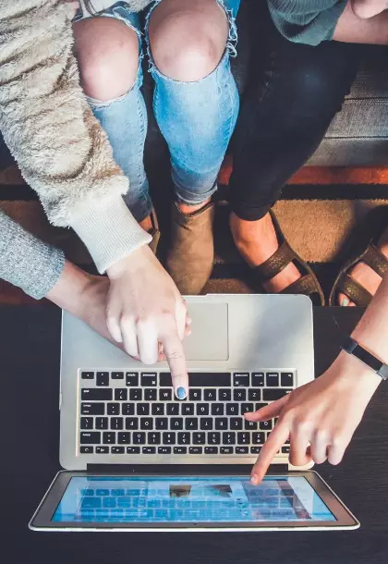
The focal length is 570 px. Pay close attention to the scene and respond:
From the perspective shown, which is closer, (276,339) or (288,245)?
(276,339)

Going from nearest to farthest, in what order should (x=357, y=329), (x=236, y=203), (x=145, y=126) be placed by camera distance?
1. (x=357, y=329)
2. (x=145, y=126)
3. (x=236, y=203)

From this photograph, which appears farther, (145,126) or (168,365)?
(145,126)

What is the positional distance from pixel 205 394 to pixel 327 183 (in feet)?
2.39

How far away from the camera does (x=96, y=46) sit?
0.81 meters

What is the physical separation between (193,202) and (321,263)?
0.36 metres

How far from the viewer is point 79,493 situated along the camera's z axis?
0.73 meters

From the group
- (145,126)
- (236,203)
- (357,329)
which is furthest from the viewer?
(236,203)

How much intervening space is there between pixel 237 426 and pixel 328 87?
0.57m

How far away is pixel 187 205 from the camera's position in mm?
1145

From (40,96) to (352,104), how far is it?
592 millimetres

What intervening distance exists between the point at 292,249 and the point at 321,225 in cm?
10

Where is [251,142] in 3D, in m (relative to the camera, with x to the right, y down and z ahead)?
(0.10, -0.25, 1.01)

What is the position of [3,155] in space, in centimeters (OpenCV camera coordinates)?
(-33, -22, 98)

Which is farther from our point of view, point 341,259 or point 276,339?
point 341,259

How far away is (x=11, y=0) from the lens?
29.3 inches

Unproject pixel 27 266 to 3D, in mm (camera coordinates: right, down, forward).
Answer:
(-228, -21, 776)

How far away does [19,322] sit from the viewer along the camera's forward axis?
825 mm

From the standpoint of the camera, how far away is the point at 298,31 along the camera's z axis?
849mm

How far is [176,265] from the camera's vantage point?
1.22m

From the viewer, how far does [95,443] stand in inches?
31.0

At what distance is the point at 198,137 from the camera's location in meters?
0.91

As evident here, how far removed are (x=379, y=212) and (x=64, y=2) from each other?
83 cm
